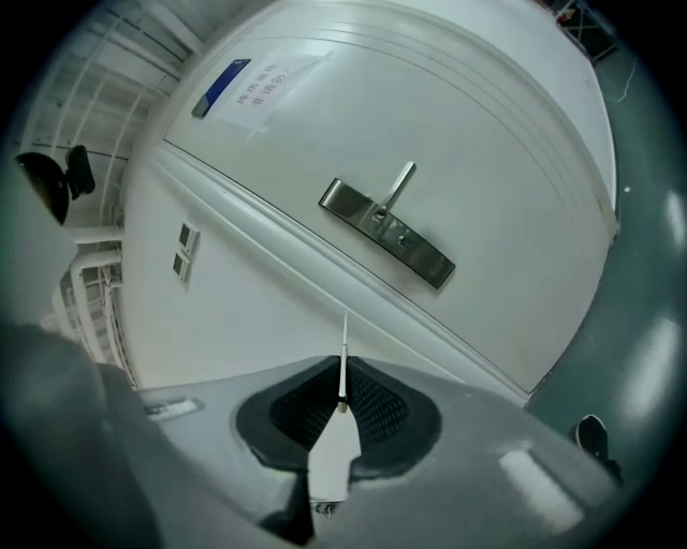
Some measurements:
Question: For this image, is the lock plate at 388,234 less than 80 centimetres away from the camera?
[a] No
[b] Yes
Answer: b

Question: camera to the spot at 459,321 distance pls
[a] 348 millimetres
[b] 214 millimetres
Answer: a

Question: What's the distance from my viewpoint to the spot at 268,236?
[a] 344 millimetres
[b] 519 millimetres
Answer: a

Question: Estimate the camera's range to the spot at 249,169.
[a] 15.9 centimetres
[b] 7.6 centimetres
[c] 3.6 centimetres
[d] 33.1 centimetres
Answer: d

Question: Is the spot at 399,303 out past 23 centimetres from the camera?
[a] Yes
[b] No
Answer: a

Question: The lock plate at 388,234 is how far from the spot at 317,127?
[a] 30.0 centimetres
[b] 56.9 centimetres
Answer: a

